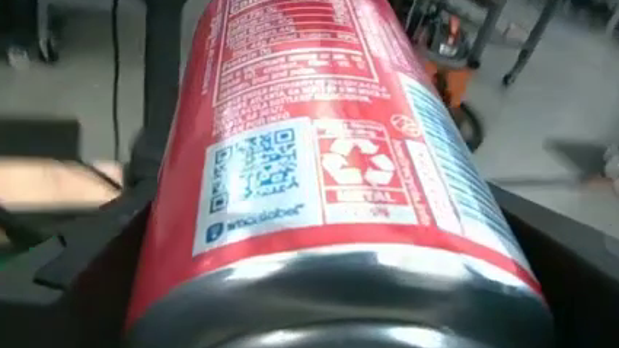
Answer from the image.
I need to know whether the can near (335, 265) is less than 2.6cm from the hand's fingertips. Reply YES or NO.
NO
